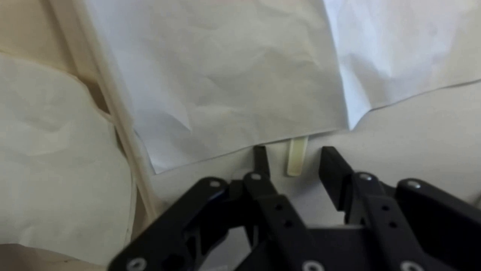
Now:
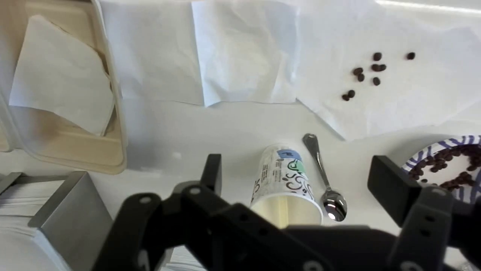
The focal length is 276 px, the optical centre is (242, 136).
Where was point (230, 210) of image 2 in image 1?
on the gripper
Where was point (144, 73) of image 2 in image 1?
[189, 99]
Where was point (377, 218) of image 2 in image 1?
out of view
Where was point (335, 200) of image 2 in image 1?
out of view
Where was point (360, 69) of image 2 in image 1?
out of view
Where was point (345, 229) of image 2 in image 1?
on the gripper
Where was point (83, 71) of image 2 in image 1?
[59, 133]
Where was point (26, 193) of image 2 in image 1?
out of view
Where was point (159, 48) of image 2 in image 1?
[216, 22]
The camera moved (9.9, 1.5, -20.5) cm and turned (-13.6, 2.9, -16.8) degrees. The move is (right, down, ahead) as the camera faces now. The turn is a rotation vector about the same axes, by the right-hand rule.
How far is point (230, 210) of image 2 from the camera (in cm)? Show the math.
Same point in image 1: it moves with the camera, so can't triangulate
Depth by eye ≈ 9.5 cm
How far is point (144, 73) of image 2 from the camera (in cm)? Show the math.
Same point in image 1: (189, 99)
Lens distortion: small
Without the rotation = (189, 99) rotated by (13.6, -2.9, 16.8) degrees = (194, 11)
Shift in y = 11 - 73 = -62 px
Pixels from centre = 11 - 136 = -125 px
Depth = (focal length * move down - pixels from centre * move ahead) / shift = (276 * 1.5 - (-125) * (-20.5)) / (-62) = (414 - 2562.5) / (-62) = -2148.5 / (-62) = 34.7 cm
